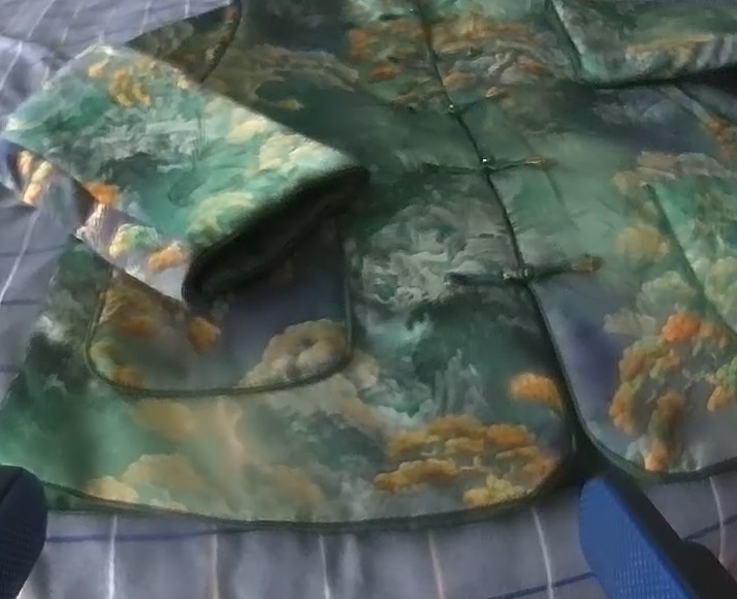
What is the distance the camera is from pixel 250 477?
0.978 ft

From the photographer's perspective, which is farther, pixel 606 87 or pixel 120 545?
pixel 606 87

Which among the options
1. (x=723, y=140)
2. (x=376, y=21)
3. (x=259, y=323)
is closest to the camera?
(x=259, y=323)

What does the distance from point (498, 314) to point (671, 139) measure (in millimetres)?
237

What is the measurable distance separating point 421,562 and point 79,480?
177 mm

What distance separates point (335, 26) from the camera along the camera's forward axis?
576mm

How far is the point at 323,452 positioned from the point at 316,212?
15.6cm

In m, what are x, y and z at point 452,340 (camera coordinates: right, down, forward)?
(0.045, 0.022, 0.337)

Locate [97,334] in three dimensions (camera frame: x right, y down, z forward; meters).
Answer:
(-0.157, 0.021, 0.346)

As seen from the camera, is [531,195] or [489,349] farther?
[531,195]

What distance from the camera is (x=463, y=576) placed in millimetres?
284

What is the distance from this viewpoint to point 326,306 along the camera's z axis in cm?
35.5

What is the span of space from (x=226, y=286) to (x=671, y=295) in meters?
0.265

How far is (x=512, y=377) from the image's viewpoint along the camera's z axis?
32.1cm

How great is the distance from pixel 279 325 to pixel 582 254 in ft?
0.617

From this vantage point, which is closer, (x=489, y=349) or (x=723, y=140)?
(x=489, y=349)

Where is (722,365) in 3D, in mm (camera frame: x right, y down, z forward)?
(206, 38, 326)

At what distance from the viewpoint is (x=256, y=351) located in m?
0.336

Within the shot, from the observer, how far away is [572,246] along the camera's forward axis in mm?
379

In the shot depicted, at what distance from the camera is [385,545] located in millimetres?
289

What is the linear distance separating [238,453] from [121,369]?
8.6cm

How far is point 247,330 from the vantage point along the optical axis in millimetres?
346

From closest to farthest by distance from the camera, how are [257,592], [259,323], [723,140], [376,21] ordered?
1. [257,592]
2. [259,323]
3. [723,140]
4. [376,21]
